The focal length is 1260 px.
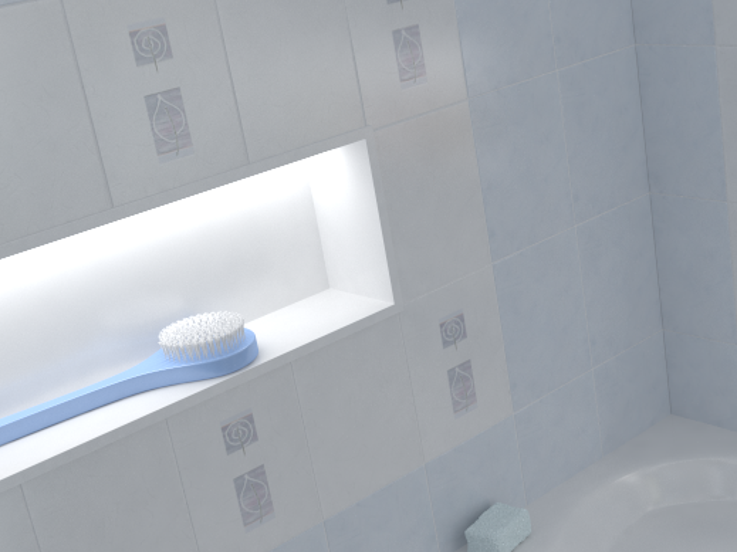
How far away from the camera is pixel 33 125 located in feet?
6.14

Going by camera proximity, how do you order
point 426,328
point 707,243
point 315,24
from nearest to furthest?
1. point 315,24
2. point 426,328
3. point 707,243

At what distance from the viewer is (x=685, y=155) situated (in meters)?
2.67

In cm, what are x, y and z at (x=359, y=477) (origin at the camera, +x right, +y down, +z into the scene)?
(-2, 38, 236)

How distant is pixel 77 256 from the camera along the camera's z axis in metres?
2.15

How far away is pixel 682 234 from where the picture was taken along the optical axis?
2.75 meters

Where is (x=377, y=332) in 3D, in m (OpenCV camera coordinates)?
(0.02, 0.11, 2.34)

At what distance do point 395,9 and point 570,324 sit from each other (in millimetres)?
812

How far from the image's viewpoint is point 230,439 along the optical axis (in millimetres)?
2165

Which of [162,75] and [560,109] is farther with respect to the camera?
[560,109]

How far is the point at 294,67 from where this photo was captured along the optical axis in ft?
7.02

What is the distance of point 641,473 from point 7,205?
152 centimetres

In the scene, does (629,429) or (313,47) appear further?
(629,429)

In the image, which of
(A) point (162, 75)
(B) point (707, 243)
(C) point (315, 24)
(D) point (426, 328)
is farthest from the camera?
(B) point (707, 243)

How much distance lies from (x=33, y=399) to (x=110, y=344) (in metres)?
0.16

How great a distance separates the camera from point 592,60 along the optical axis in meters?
2.60

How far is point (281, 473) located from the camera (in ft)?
7.36

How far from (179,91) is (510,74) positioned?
0.74 metres

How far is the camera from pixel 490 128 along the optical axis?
245 centimetres

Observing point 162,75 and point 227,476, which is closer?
point 162,75

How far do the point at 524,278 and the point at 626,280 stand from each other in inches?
13.1

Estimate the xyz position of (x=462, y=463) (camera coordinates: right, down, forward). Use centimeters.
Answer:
(19, 38, 253)

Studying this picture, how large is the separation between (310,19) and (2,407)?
2.68 feet
